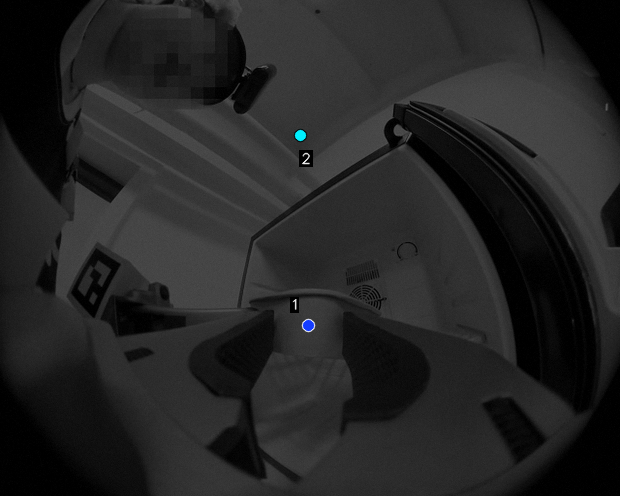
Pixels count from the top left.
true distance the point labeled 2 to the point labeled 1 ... 213 cm
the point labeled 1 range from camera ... 10 cm
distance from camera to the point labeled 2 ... 164 cm
